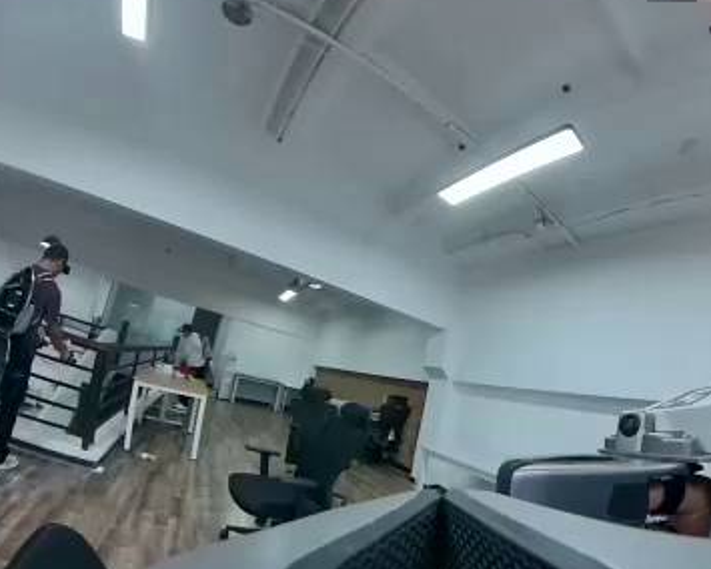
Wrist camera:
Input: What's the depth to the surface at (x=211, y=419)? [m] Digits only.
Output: 4.88
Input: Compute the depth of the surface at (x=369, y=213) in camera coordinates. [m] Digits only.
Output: 3.62
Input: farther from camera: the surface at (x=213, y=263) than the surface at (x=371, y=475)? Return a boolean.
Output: True
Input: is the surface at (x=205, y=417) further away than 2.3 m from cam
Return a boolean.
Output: True
